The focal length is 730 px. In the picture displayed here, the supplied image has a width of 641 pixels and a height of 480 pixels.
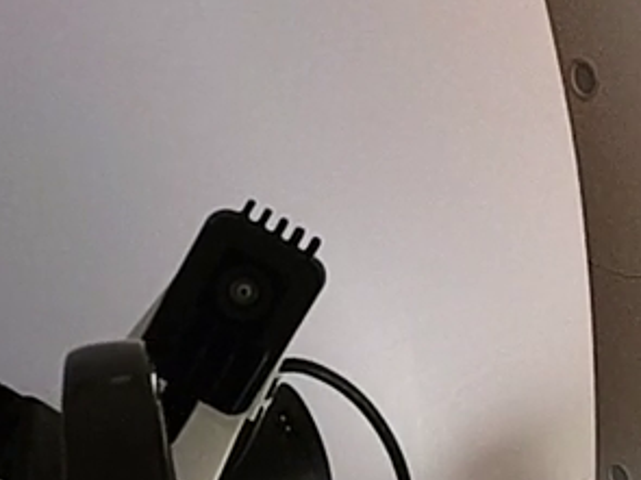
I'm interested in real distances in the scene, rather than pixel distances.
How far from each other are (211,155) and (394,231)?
204 millimetres

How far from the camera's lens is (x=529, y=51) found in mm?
795

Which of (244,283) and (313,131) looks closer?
(244,283)

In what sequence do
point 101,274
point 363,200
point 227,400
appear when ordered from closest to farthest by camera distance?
point 227,400 < point 101,274 < point 363,200

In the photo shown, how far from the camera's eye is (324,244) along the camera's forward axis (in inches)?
28.23

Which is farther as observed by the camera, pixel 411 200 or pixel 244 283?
pixel 411 200

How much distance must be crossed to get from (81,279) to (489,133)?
452mm

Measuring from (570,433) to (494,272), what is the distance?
25.7 cm

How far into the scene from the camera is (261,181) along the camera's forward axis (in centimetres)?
68.5

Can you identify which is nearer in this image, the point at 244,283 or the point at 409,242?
the point at 244,283

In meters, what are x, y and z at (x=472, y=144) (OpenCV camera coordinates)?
(0.163, -0.104, 0.776)

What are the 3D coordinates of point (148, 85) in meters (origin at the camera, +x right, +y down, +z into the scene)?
(-0.148, -0.139, 0.632)

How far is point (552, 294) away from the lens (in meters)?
0.844

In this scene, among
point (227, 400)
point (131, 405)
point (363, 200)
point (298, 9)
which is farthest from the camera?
point (363, 200)

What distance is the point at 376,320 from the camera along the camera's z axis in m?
0.750

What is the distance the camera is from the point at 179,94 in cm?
64.5

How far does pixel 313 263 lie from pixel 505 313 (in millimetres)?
658

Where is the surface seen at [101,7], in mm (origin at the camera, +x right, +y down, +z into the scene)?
(-185, -210, 608)

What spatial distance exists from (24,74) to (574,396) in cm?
72.7

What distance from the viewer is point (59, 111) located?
1.978 ft

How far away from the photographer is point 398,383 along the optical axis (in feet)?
2.531

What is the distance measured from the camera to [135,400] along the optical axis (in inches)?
3.81

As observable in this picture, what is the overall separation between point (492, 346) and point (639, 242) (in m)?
1.545
